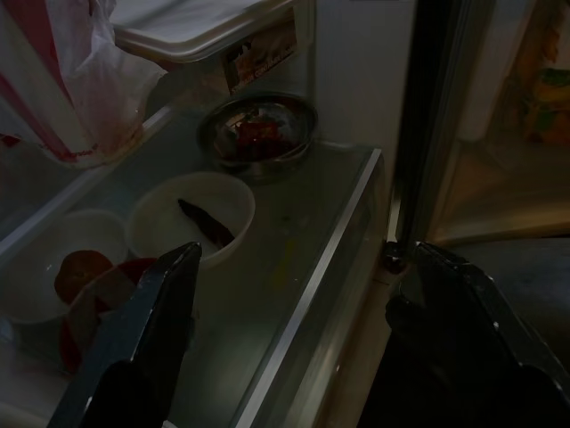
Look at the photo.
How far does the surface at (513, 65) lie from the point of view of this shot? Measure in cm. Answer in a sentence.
The surface at (513, 65) sits 42.0 cm from the camera.

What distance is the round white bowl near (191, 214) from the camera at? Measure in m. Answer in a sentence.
The distance from the camera to the round white bowl near (191, 214) is 0.483 m.

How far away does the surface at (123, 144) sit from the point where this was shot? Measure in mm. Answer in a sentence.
From the viewpoint of this photo, the surface at (123, 144) is 262 mm away.

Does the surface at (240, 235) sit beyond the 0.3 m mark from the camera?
Yep.

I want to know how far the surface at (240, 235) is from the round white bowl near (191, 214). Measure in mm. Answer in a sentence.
The distance from the surface at (240, 235) to the round white bowl near (191, 214) is 105 mm.

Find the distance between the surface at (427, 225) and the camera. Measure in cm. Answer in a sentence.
The surface at (427, 225) is at a depth of 65.8 cm.

